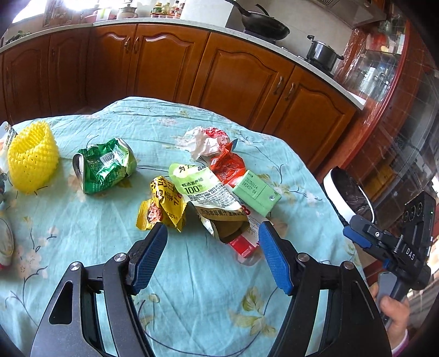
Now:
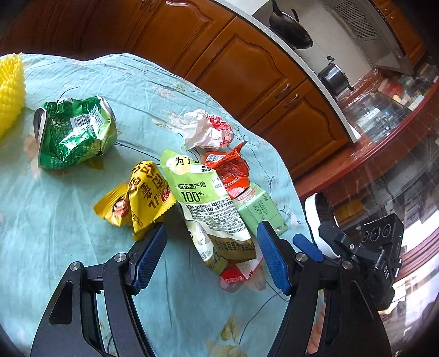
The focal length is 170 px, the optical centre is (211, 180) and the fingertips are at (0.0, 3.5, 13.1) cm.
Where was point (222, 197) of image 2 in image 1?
[215, 184]
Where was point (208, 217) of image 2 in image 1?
[206, 199]
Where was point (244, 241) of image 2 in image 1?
[236, 210]
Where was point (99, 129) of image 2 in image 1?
[122, 160]
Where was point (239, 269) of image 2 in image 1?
[246, 239]
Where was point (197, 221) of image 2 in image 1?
[198, 205]
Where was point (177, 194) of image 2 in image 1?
[181, 190]
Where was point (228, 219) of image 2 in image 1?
[222, 197]
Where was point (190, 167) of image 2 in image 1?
[190, 170]
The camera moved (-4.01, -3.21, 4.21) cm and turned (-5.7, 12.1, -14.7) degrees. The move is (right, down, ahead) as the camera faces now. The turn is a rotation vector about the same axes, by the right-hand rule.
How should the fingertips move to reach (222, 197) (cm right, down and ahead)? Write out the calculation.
In image 1: (215, 184)
Lens distortion: small
Without the rotation = (215, 184) rotated by (5.7, -12.1, 14.7) degrees = (180, 163)
Shift in x = 180 - 222 = -42 px
Pixels from centre = 180 - 211 = -31 px
Depth = (focal length · move right - pixels from centre · move ahead) / shift = (170 · (-4.01) - (-31) · 4.21) / (-42) = (-681.7 - (-130.51)) / (-42) = -551.19 / (-42) = 13.1 cm
Right of the camera = (x - centre x) · depth / focal length = (222 - 211) · 13.1 / 170 = 0.8 cm
Down from the camera = (y - centre y) · depth / focal length = (197 - 180) · 13.1 / 170 = 1.3 cm
Offset = (right, down, depth) - fingertips = (0.8, 1.3, 13.1) - (0.0, 3.5, 13.1) = (0.8, -2.2, 0.0) cm
Between the fingers? no
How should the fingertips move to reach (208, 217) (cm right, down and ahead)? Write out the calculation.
In image 1: (206, 199)
Lens distortion: small
Without the rotation = (206, 199) rotated by (5.7, -12.1, 14.7) degrees = (167, 176)
Shift in x = 167 - 208 = -41 px
Pixels from centre = 167 - 211 = -44 px
Depth = (focal length · move right - pixels from centre · move ahead) / shift = (170 · (-4.01) - (-44) · 4.21) / (-41) = (-681.7 - (-185.24)) / (-41) = -496.46 / (-41) = 12.1 cm
Right of the camera = (x - centre x) · depth / focal length = (208 - 211) · 12.1 / 170 = -0.2 cm
Down from the camera = (y - centre y) · depth / focal length = (217 - 180) · 12.1 / 170 = 2.6 cm
Offset = (right, down, depth) - fingertips = (-0.2, 2.6, 12.1) - (0.0, 3.5, 13.1) = (-0.2, -0.9, -1.0) cm
Between the fingers? maybe
